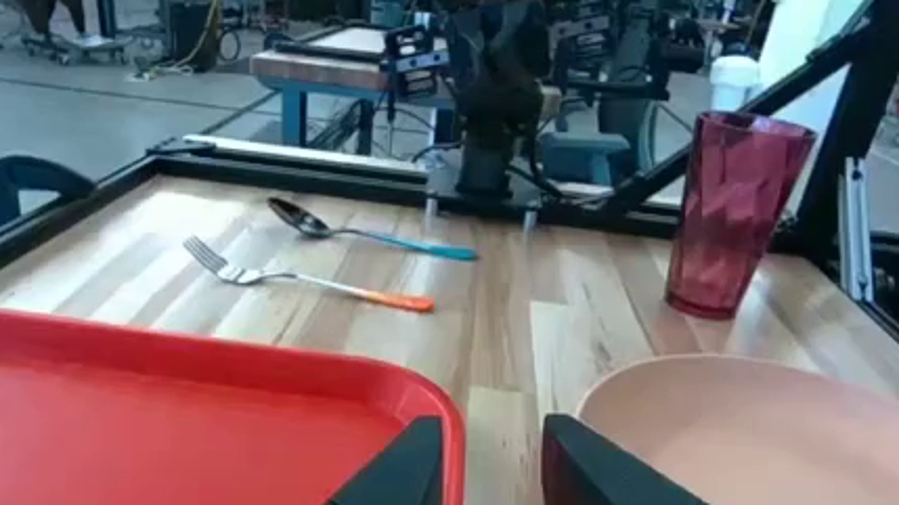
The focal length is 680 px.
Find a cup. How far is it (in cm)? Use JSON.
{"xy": [749, 147], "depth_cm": 52.0}
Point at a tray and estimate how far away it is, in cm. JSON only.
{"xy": [3, 447], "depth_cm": 34.5}
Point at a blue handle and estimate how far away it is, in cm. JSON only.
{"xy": [455, 252], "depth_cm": 64.8}
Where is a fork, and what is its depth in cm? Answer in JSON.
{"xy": [231, 273], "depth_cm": 55.6}
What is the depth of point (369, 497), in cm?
7.5
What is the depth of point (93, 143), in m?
3.652
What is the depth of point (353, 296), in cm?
54.7
